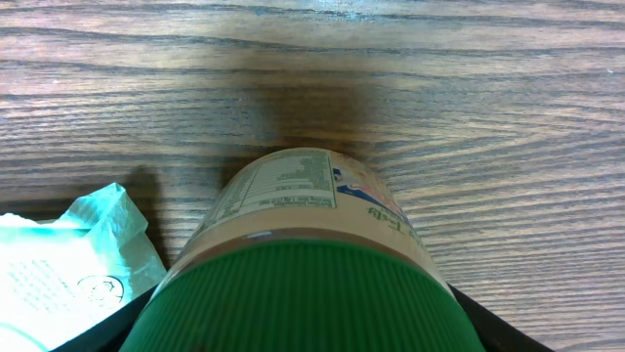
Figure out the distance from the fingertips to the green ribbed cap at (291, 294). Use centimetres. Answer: 4.4 centimetres
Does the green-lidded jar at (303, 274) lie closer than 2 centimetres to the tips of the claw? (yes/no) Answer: No
